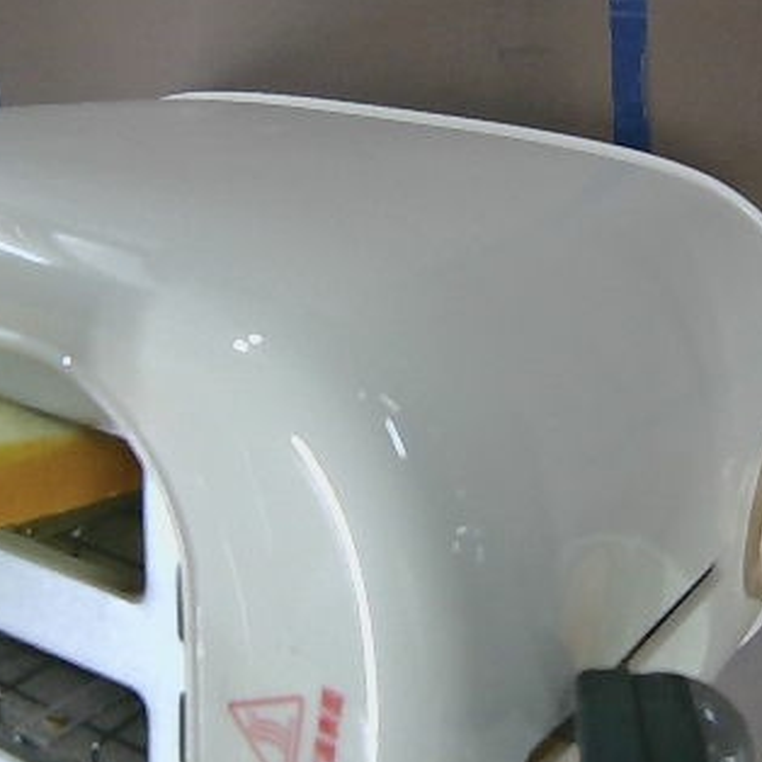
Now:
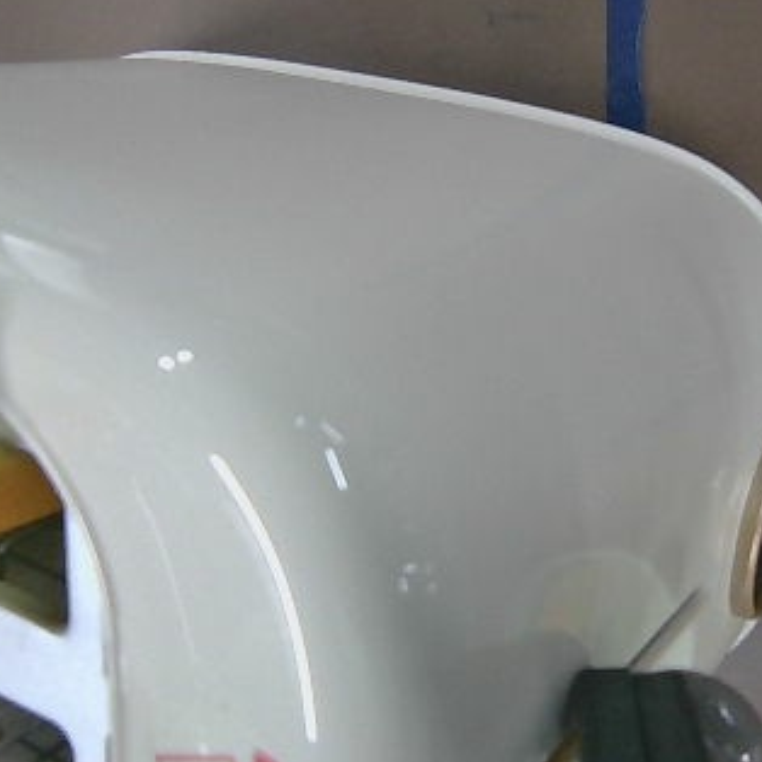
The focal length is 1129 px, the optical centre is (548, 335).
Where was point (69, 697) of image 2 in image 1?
[144, 660]
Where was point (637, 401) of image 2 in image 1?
[659, 385]
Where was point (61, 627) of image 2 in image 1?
[138, 595]
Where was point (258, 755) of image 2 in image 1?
[325, 692]
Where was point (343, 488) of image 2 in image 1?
[401, 455]
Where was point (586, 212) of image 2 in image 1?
[605, 218]
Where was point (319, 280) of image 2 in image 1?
[376, 272]
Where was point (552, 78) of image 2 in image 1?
[561, 106]
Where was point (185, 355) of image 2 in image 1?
[256, 338]
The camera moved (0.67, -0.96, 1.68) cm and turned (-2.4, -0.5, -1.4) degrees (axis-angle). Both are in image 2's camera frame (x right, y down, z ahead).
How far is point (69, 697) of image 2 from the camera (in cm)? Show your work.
In image 1: (144, 660)
Lens distortion: small
Corrected for the turn = (144, 660) rotated by (2.4, 0.5, 1.4) degrees = (152, 599)
Disparity in y = 599 − 697 = -98 px
Pixels from centre = 599 − 335 = 264 px
Depth = (focal length × move down − pixels from centre × move ahead) ÷ disparity = (1129 × (-0.96) − 264 × 1.68) ÷ (-98) = (-1083.84 − 443.52) ÷ (-98) = -1527.36 ÷ (-98) = 15.6 cm
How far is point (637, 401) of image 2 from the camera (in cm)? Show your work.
In image 1: (659, 385)
Lens distortion: small
Corrected for the turn = (659, 385) rotated by (2.4, 0.5, 1.4) degrees = (668, 341)
Disparity in y = 341 − 401 = -60 px
Pixels from centre = 341 − 335 = 6 px
Depth = (focal length × move down − pixels from centre × move ahead) ÷ disparity = (1129 × (-0.96) − 6 × 1.68) ÷ (-60) = (-1083.84 − 10.08) ÷ (-60) = -1093.92 ÷ (-60) = 18.2 cm
